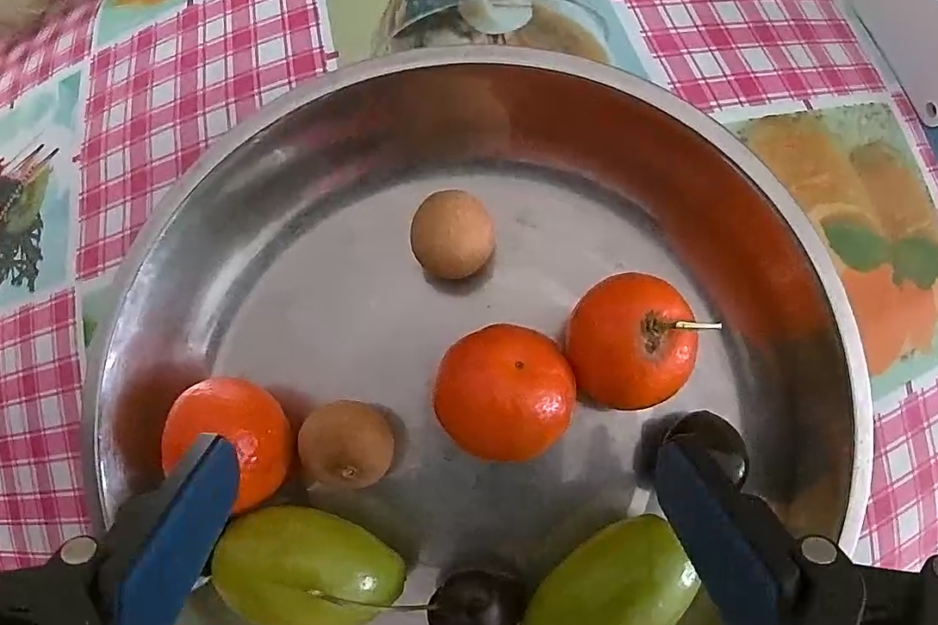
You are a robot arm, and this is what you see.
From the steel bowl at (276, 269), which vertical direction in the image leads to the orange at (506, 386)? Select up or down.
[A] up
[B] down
[B]
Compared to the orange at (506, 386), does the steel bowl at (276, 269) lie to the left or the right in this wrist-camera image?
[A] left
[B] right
[A]
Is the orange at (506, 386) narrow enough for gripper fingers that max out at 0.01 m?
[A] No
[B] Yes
[A]
